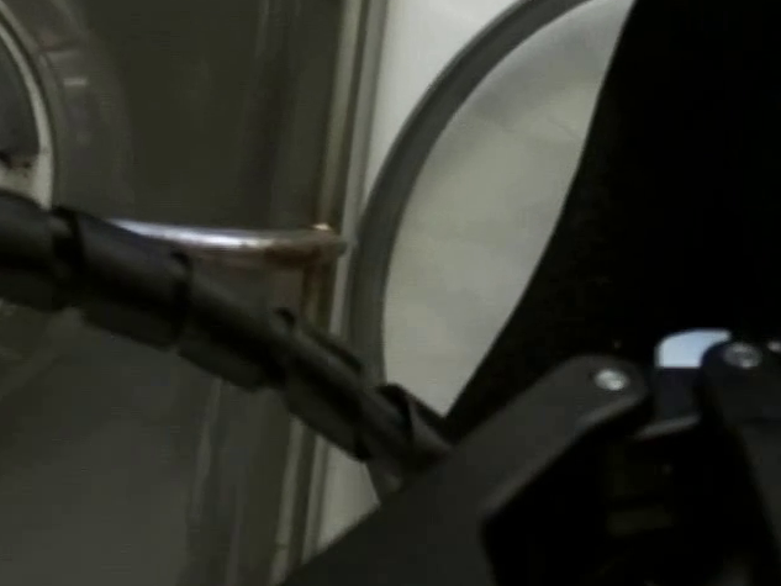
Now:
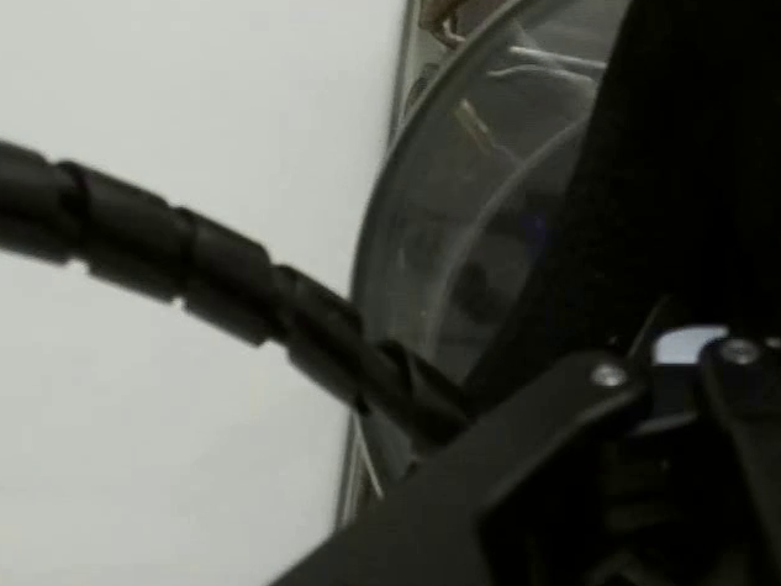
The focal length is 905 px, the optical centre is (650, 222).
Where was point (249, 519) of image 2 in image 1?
out of view
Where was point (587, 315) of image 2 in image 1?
moved
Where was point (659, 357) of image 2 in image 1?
moved
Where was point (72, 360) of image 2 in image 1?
out of view
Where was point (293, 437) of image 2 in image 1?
out of view
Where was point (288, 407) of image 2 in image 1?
out of view
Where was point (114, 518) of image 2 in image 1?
out of view
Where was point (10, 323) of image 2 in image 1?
out of view
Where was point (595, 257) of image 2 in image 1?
moved
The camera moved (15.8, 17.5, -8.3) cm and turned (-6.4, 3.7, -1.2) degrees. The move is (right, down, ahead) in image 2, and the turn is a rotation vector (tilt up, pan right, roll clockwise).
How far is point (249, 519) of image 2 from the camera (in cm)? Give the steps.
Match in image 1: out of view, so can't triangulate
Estimated depth ≈ 33.2 cm
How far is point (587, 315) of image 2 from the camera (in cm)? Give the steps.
Match in image 1: it moved, so can't triangulate
Estimated depth ≈ 14.6 cm
